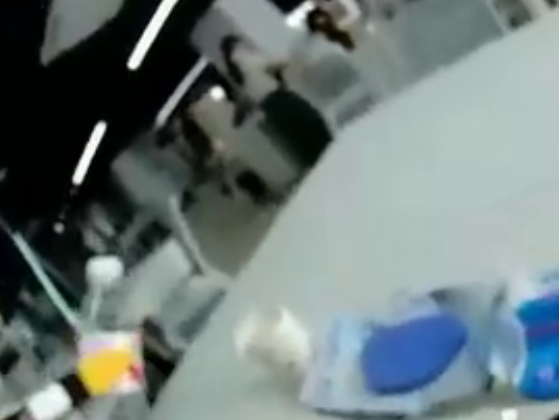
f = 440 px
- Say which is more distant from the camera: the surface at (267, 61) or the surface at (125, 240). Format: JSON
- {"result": "surface at (125, 240)"}
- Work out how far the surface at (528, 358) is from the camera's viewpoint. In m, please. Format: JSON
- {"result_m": 0.25}
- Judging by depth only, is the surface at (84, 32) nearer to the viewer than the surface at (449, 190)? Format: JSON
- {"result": false}
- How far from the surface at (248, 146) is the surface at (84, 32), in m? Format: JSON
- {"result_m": 2.04}
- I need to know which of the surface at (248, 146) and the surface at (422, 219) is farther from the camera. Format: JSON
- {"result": "surface at (248, 146)"}
